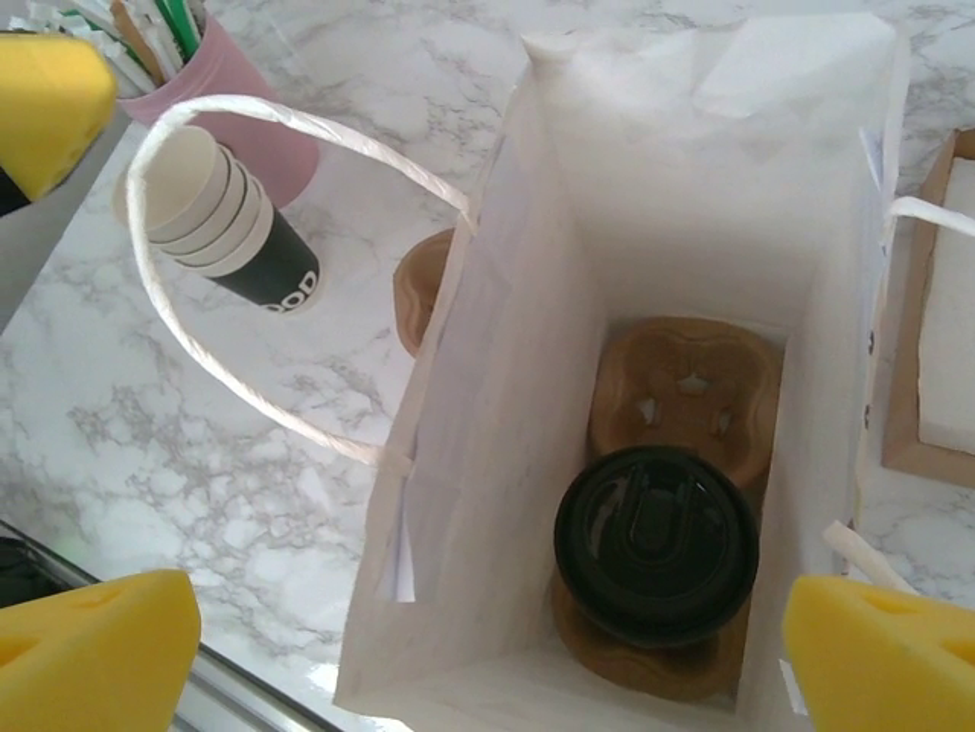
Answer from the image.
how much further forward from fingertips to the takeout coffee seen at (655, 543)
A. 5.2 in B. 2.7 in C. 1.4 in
A. 5.2 in
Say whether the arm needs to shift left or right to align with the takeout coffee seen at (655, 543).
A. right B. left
A. right
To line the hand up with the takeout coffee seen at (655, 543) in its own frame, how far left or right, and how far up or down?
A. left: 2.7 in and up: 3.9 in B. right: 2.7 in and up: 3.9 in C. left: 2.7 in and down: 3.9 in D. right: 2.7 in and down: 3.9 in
D. right: 2.7 in and down: 3.9 in
